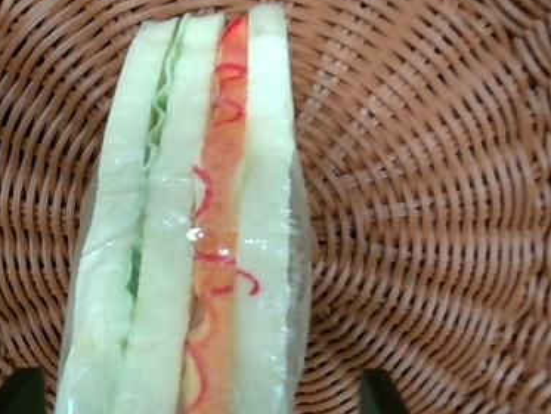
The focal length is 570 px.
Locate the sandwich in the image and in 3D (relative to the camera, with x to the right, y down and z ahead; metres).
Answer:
[188,309], at (-0.019, 0.022, 0.125)

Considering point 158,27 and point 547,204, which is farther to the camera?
point 547,204

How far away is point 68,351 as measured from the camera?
0.124 m

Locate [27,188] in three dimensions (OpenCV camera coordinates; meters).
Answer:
(-0.091, -0.007, 0.206)

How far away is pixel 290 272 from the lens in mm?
131

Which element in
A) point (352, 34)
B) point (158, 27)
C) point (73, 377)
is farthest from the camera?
point (352, 34)

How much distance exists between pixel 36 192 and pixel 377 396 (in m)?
0.142

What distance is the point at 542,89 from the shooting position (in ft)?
0.631

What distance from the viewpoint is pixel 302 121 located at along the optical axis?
0.199 meters

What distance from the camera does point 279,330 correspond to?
126mm

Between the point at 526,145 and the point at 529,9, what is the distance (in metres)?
0.045

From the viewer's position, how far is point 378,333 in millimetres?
218

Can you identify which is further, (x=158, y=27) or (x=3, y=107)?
(x=3, y=107)

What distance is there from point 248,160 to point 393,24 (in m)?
0.086

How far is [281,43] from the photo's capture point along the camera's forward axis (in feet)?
0.517

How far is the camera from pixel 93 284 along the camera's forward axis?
13.0 centimetres

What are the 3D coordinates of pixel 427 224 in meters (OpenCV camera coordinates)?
(0.054, 0.006, 0.207)

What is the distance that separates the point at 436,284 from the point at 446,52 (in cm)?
8.3
